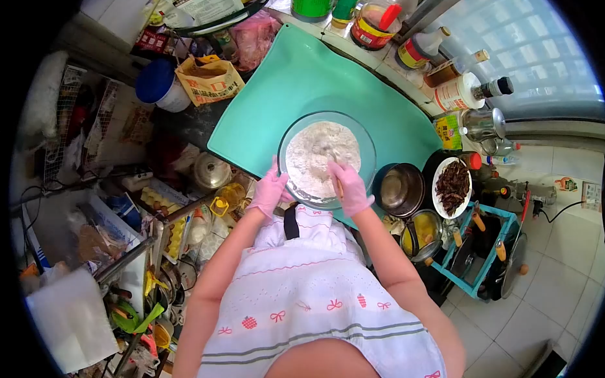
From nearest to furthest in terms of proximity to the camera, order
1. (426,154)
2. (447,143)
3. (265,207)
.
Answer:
(265,207)
(447,143)
(426,154)

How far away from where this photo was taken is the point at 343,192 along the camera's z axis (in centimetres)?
44.5

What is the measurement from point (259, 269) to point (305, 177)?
347mm

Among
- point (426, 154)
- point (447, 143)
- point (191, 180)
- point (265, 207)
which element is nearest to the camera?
point (265, 207)

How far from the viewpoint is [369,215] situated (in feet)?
1.468

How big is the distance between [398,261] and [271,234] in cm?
29.3

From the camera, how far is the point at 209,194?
108.0 cm

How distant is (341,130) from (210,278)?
0.493 metres

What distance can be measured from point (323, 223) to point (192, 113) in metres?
0.559

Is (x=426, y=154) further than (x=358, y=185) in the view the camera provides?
Yes

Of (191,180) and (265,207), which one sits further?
(191,180)

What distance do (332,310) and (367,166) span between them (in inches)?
18.07

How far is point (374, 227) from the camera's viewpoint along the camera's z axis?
1.431 feet

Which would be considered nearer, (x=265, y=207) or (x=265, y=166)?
(x=265, y=207)

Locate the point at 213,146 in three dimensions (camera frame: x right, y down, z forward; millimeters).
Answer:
(-284, -138, 581)

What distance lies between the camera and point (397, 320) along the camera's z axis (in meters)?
0.186

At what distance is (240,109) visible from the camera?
0.558 m

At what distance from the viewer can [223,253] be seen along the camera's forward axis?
357 mm

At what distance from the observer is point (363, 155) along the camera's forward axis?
0.569m

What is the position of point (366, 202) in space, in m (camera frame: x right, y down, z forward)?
(0.150, 0.031, 0.454)

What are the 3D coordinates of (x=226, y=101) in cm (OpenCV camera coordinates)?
(-24.5, -28.0, 56.6)

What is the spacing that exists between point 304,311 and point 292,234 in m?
0.219

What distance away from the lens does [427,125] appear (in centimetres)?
58.3
